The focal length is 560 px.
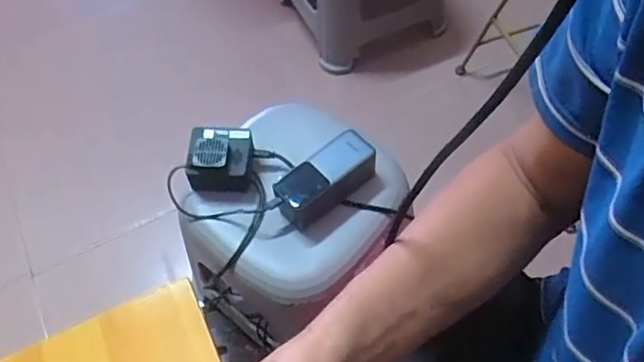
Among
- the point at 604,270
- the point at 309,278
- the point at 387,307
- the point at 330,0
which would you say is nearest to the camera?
the point at 604,270

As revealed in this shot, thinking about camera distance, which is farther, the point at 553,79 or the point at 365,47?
the point at 365,47

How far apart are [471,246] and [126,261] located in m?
0.79

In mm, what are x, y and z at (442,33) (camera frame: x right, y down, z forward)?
(273, -335, 1266)

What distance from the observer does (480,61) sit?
115.6 centimetres

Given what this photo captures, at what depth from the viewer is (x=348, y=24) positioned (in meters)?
1.12

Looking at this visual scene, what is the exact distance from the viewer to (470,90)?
3.820 ft

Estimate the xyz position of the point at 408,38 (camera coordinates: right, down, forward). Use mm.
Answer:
(190, -313, 1231)

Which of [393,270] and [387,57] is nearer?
[393,270]

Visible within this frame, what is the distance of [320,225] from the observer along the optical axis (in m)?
0.71

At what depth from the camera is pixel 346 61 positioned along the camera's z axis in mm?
1201

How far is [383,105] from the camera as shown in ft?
3.75

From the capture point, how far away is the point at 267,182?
738mm

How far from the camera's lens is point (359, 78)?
1.18m

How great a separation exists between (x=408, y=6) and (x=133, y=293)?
0.80 meters

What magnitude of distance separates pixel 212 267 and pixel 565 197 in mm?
512

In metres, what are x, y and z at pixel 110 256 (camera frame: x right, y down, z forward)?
(-0.382, 0.137, 1.012)

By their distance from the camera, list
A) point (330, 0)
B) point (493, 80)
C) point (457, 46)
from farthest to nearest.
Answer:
point (457, 46), point (493, 80), point (330, 0)

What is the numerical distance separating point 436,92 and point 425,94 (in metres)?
0.02

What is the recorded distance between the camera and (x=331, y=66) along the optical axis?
1.20 meters

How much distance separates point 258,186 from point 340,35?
51.7 cm

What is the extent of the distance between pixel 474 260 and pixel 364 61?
0.89 metres

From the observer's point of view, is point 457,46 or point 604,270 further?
point 457,46
